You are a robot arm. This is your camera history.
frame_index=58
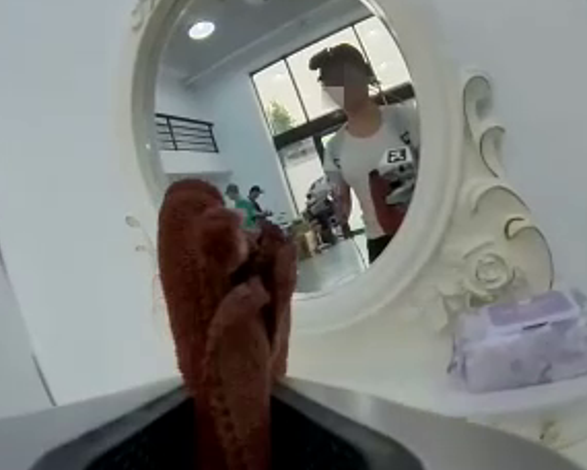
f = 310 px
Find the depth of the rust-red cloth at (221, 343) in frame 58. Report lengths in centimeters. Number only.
8.8
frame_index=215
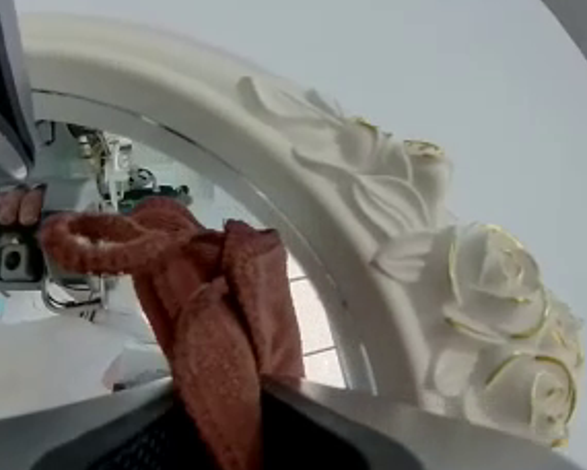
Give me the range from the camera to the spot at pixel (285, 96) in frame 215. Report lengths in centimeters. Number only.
14.6
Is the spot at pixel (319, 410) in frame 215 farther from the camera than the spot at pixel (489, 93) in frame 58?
nope
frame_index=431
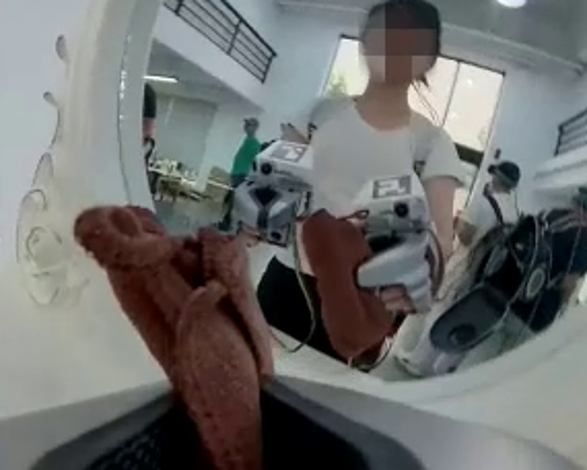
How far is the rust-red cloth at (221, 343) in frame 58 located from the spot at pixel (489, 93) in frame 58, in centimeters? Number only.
39.6
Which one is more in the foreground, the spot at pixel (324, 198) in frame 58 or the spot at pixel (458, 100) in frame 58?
spot at pixel (458, 100) in frame 58
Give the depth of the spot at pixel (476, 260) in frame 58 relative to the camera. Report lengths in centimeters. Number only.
35.8
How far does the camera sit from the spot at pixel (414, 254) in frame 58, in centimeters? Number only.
38.4
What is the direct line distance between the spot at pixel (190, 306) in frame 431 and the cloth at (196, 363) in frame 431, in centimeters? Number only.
1.8
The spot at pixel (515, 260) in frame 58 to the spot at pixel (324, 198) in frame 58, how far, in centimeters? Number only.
26.1
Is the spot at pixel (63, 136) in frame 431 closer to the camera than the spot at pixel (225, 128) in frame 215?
nope
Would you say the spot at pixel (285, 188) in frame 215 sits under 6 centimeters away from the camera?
nope
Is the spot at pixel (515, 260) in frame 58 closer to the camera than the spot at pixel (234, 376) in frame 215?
nope
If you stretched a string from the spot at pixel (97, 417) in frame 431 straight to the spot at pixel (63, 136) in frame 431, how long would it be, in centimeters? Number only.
29.6
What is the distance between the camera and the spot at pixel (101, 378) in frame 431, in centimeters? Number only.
26.1
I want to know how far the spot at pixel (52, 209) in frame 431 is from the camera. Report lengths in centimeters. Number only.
26.6
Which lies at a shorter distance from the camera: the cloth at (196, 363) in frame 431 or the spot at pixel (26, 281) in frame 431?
cloth at (196, 363) in frame 431
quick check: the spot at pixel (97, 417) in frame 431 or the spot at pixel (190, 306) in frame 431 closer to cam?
spot at pixel (97, 417) in frame 431
